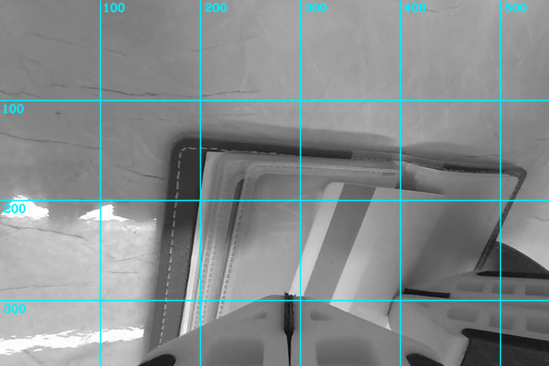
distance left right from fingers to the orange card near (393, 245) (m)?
right by 0.04 m
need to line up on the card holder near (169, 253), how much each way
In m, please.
left by 0.04 m / up by 0.00 m
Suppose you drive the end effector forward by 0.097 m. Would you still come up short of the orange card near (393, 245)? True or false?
false
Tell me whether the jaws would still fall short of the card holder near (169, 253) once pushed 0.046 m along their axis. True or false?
false
